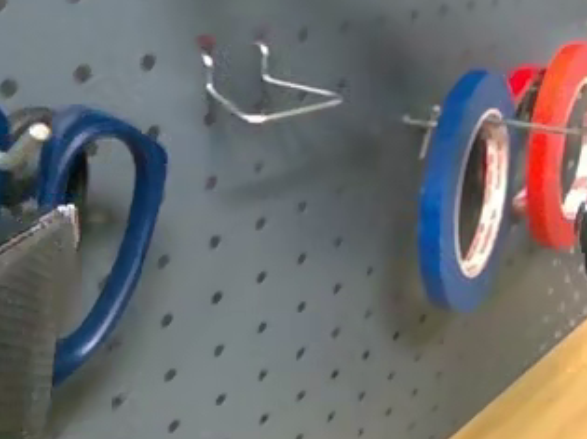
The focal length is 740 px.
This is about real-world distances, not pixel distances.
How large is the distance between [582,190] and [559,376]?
140 mm

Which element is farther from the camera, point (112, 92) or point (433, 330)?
point (433, 330)

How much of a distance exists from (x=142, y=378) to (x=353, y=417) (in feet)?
0.470

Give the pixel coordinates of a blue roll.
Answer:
[464,190]

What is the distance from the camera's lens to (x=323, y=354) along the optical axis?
1.126 ft

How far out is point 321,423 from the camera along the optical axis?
35.9 centimetres

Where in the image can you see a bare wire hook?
(267, 79)

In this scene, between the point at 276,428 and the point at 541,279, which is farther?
the point at 541,279

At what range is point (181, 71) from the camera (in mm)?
240

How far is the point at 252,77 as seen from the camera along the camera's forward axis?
262 millimetres

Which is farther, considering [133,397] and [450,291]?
[450,291]

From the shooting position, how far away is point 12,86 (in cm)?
20.1

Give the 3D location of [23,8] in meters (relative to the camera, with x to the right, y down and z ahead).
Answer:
(-0.075, -0.059, 0.196)

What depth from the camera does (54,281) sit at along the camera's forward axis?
0.098 m

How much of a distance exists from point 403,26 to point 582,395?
1.030 ft

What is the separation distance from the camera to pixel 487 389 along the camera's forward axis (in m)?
0.489

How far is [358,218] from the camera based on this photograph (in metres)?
0.331

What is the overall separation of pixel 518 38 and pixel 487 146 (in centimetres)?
7.5

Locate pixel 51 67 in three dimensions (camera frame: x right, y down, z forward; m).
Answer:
(-0.070, -0.044, 0.207)
